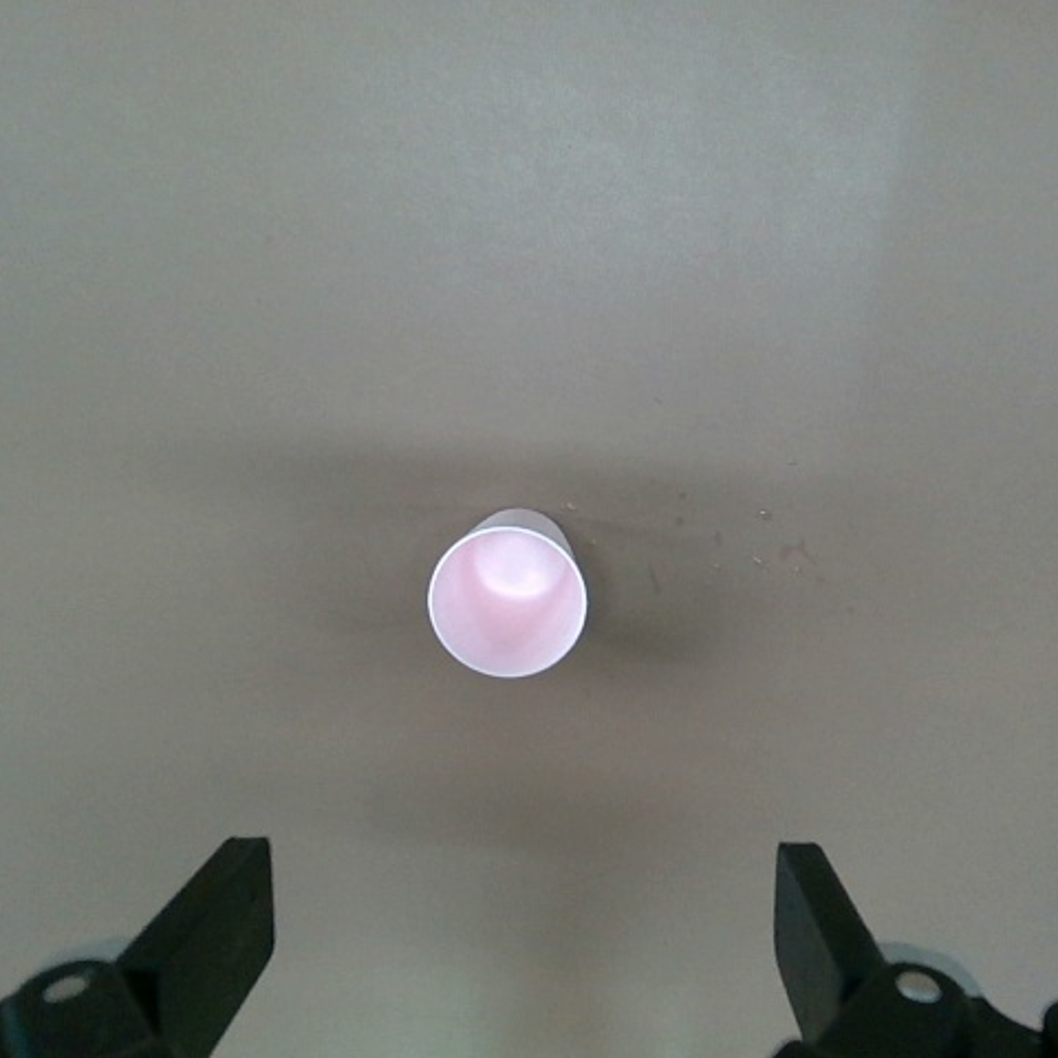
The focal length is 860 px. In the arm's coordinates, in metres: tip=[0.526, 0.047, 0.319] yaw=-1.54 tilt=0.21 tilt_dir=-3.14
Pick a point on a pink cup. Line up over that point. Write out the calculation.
Pink cup: pixel (510, 600)
Where the gripper would land: (565, 478)
Gap right in the picture ≈ -0.033 m
Gap up in the picture ≈ -0.069 m
Picture right, in the arm's axes = (cos(yaw), sin(yaw)) = (cos(-1.54), sin(-1.54)) = (0.031, -1.000)
Picture up, in the arm's axes = (-sin(yaw), cos(yaw)) = (1.000, 0.031)
Move = gap right × picture right + gap up × picture up = -0.033 × (0.031, -1.000) + (-0.069) × (1.000, 0.031) = (-0.070, 0.031) m
Target = tip + move = (0.526, 0.047) + (-0.070, 0.031) = (0.456, 0.078) m
Distance to move = √((-0.070)² + 0.031²) = 0.077 m
Lined up before the move (within 0.02 m)? 0.077 ≥ 0.02, so no
